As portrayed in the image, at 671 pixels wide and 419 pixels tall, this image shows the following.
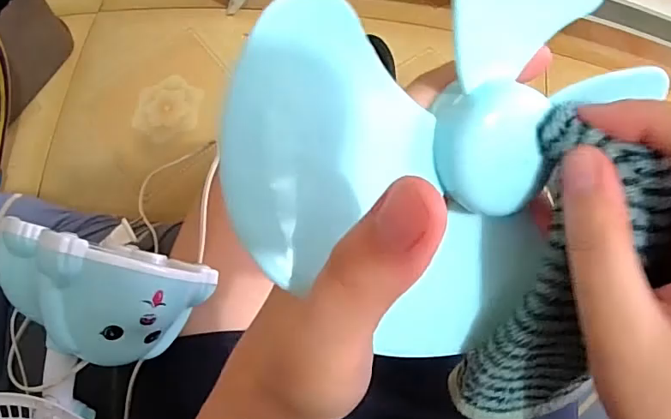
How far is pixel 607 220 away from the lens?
134 millimetres

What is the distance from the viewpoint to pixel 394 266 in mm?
110

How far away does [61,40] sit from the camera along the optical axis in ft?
3.00

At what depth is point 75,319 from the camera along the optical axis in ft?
0.94

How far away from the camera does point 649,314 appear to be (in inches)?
5.04

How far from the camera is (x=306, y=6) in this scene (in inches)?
4.84

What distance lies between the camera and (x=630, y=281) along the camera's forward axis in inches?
5.14

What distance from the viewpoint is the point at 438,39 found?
40.43 inches
